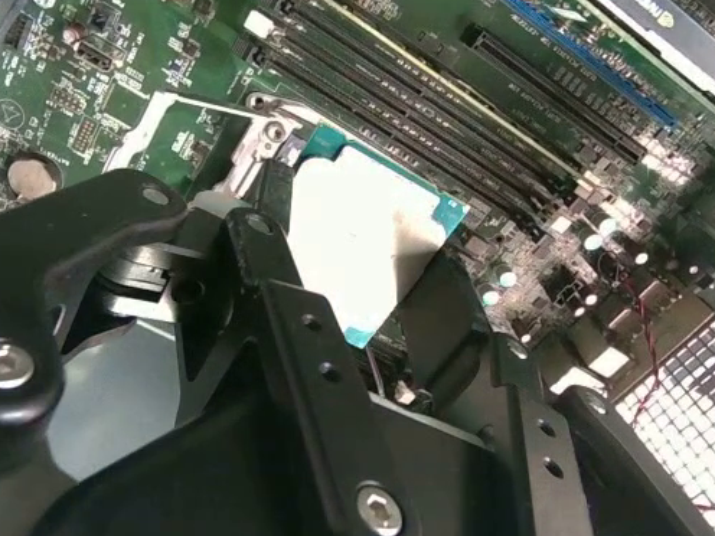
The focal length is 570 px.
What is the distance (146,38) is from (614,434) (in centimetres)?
20.8

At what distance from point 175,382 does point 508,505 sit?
0.683ft

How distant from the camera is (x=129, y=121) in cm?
23.2

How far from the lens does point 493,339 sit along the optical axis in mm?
123

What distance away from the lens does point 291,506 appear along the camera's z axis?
2.61 inches

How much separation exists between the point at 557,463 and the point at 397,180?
76 millimetres

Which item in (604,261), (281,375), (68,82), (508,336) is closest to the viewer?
(281,375)

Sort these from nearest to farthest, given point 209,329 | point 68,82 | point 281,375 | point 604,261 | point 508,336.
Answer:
point 281,375 < point 209,329 < point 508,336 < point 68,82 < point 604,261

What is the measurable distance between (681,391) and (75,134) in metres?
0.282

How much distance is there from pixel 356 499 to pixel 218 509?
0.015 meters

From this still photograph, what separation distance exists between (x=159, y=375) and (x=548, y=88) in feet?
0.679

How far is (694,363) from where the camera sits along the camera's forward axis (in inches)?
10.08

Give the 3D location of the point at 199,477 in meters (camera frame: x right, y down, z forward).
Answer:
(-0.018, 0.024, 0.064)

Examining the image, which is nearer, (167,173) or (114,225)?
(114,225)

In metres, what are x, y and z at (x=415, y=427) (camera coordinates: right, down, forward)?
(0.009, 0.025, 0.089)

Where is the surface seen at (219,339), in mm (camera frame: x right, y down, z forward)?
(-24, 12, 98)

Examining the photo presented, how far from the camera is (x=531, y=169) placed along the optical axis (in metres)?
0.251

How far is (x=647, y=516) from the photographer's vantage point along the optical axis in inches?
3.80

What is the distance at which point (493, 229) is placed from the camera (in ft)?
0.885

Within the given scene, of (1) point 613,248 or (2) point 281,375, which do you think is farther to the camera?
(1) point 613,248

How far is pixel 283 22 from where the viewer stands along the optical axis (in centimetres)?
21.2

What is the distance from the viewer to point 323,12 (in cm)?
21.3

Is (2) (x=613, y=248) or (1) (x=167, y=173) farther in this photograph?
(2) (x=613, y=248)
